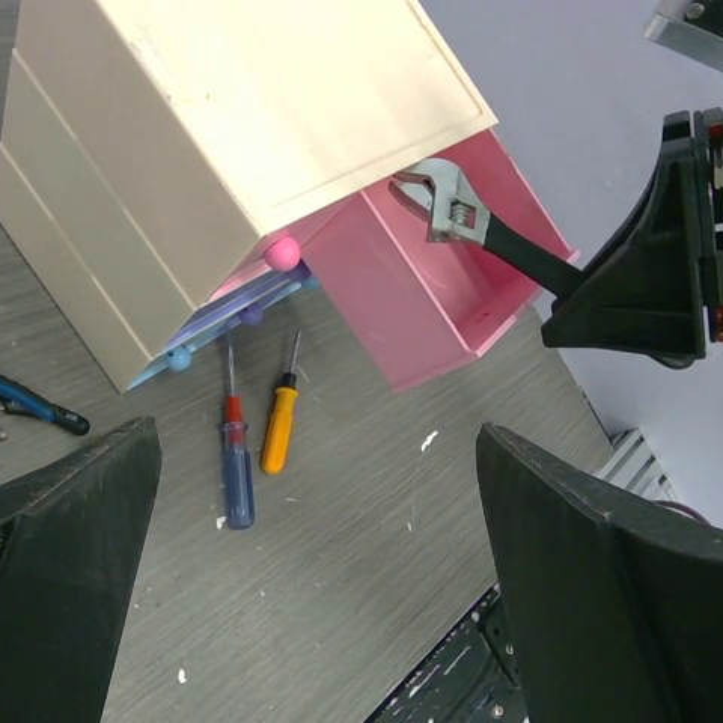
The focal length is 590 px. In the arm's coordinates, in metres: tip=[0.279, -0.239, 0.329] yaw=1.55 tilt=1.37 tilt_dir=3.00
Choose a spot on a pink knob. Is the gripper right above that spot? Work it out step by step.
Pink knob: at (283, 255)
Going straight down, the gripper lands at: (75, 565)
Gap right in the picture ≈ 0.039 m
Gap up in the picture ≈ 0.136 m
Picture right, in the arm's axes = (cos(yaw), sin(yaw)) = (cos(1.55), sin(1.55)) = (0.021, 1.000)
Picture up, in the arm's axes = (-sin(yaw), cos(yaw)) = (-1.000, 0.021)
Move = gap right × picture right + gap up × picture up = 0.039 × (0.021, 1.000) + 0.136 × (-1.000, 0.021) = (-0.135, 0.042) m
Goal = tip + move = (0.279, -0.239) + (-0.135, 0.042) = (0.144, -0.197) m
Length of the move = √((-0.135)² + 0.042²) = 0.141 m
Lined up (within 0.02 m)? 0.141 ≥ 0.02, so no
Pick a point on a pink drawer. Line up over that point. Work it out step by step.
Pink drawer: at (427, 308)
Going straight down, the gripper lands at: (75, 565)
Gap right in the picture ≈ 0.116 m
Gap up in the picture ≈ 0.118 m
Picture right, in the arm's axes = (cos(yaw), sin(yaw)) = (cos(1.55), sin(1.55)) = (0.021, 1.000)
Picture up, in the arm's axes = (-sin(yaw), cos(yaw)) = (-1.000, 0.021)
Move = gap right × picture right + gap up × picture up = 0.116 × (0.021, 1.000) + 0.118 × (-1.000, 0.021) = (-0.116, 0.118) m
Goal = tip + move = (0.279, -0.239) + (-0.116, 0.118) = (0.163, -0.121) m
Length of the move = √((-0.116)² + 0.118²) = 0.165 m
Lined up before moving (within 0.02 m)? 0.165 ≥ 0.02, so no
